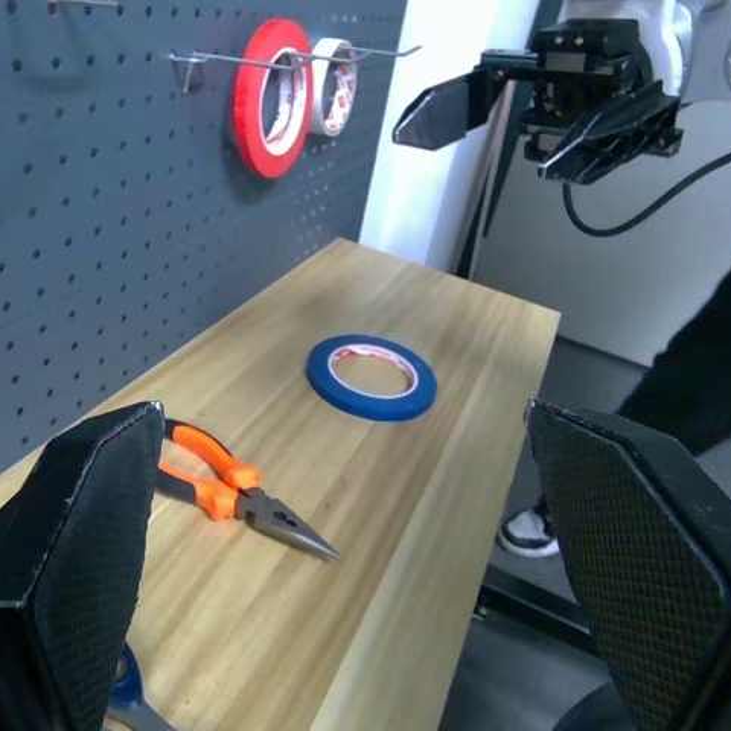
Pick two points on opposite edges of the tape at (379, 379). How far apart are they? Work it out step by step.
Physical size ~ 11.1 cm
Edge pixels: (308, 359), (435, 395)
Size in the image = sqrt((435 - 308)**2 + (395 - 359)**2) = 132 px
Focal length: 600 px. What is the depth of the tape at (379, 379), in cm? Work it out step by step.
Distance = focal length * physical size / size in the image = 600 * 11.1 / 132 = 50.5 cm
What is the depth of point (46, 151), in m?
0.311
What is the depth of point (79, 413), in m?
0.419
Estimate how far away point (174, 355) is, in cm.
50.1
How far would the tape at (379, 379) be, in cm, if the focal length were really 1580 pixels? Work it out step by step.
Distance = focal length * physical size / size in the image = 1580 * 11.1 / 132 = 132.9 cm
